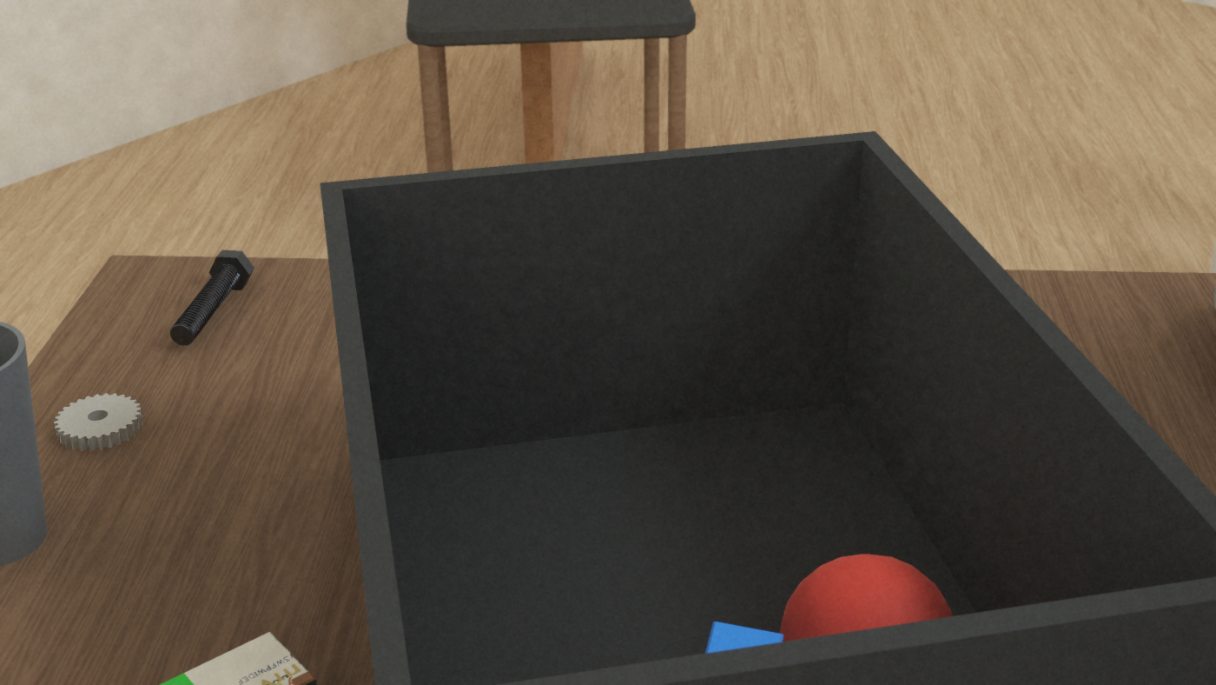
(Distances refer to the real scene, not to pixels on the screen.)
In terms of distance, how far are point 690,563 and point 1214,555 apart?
306 millimetres

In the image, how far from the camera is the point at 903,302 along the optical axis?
805mm

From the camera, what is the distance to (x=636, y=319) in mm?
864

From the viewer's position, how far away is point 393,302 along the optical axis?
0.828 metres

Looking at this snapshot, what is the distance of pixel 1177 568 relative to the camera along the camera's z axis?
563 millimetres

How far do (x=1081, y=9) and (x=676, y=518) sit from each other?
10.828 feet

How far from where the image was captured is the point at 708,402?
90.1 centimetres

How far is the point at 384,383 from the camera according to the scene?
0.851 metres

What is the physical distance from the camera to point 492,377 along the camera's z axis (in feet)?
2.832

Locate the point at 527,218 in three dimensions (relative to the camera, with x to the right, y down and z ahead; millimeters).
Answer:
(-42, -65, 820)

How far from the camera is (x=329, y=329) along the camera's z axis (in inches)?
39.84

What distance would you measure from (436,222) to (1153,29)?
3.234m

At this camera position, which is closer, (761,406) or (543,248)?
(543,248)

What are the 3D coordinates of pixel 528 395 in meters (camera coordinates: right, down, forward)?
(-0.045, 0.030, 0.874)

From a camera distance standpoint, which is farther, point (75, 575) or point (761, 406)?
point (761, 406)

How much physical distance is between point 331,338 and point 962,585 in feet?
1.445

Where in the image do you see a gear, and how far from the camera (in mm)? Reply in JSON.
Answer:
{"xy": [98, 422], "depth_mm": 902}
